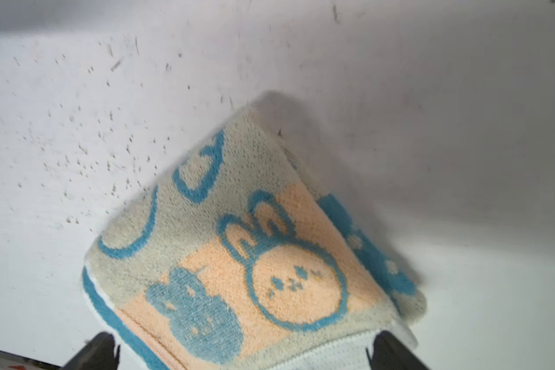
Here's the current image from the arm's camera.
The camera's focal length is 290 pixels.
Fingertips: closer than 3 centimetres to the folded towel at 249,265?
No.
